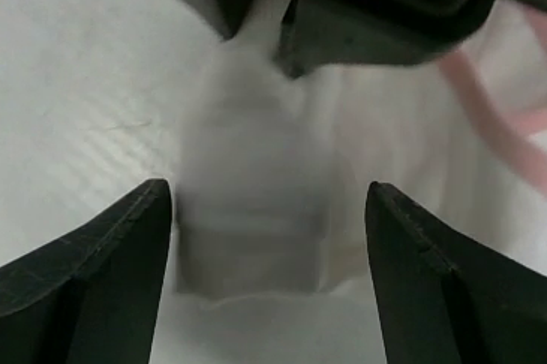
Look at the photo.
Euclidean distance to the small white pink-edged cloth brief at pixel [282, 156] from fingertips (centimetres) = 1
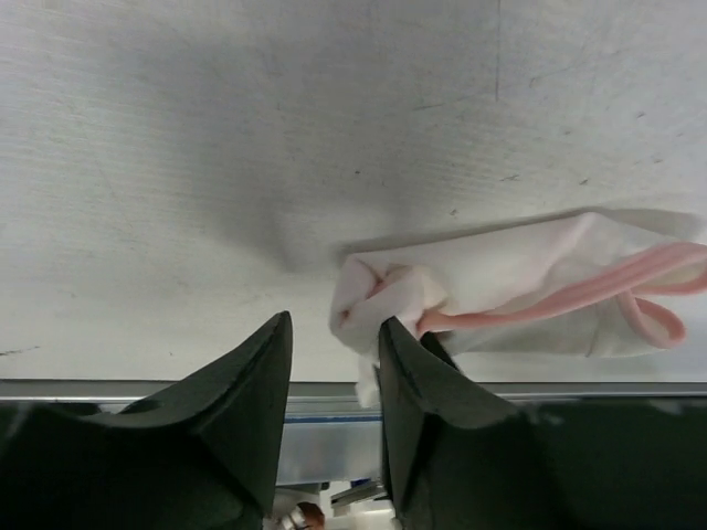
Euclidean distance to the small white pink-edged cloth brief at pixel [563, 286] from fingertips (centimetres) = 9
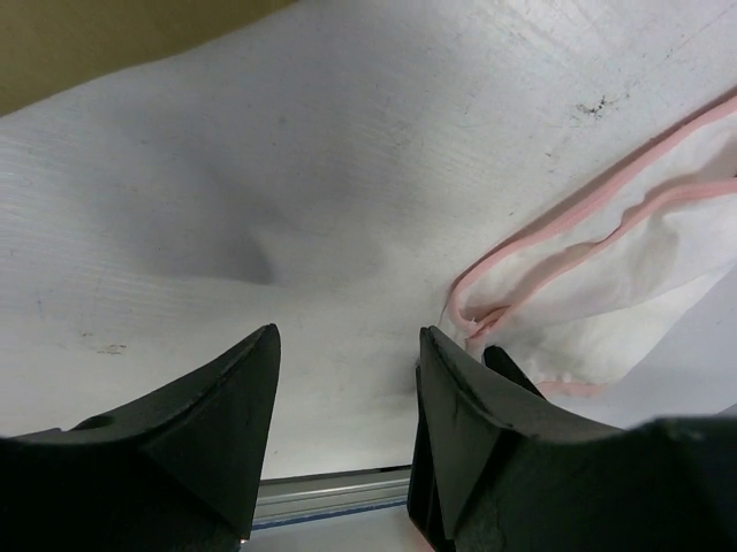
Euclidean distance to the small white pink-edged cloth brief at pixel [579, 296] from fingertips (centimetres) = 15
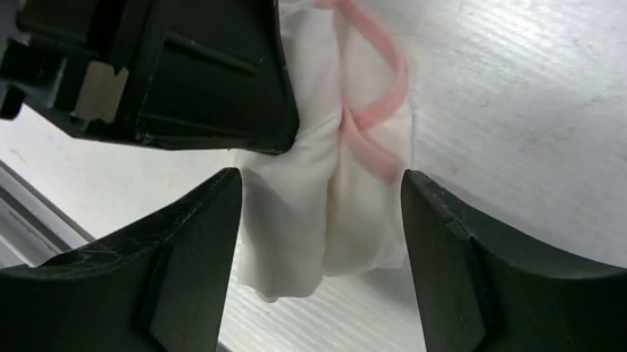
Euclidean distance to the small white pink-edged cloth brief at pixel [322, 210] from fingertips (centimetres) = 2
